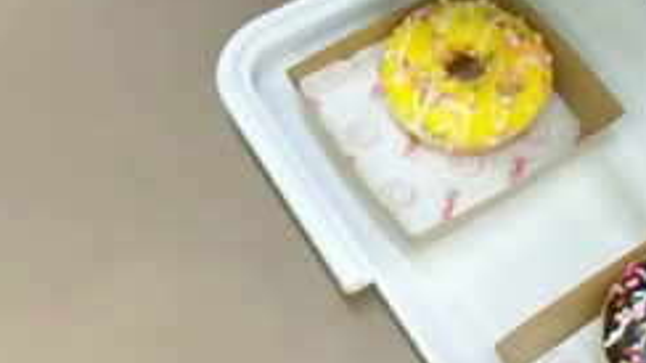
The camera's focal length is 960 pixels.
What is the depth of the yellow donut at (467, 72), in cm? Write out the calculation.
Physical size ≈ 9.4 cm
Edges: (382, 76), (552, 76)
Apparent size = 552 - 382 = 170 px
Distance from the camera = focal length × physical size / apparent size = 960 × 9.4 / 170 = 53.1 cm
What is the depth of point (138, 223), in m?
0.51
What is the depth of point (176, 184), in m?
0.53
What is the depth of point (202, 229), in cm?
51.3
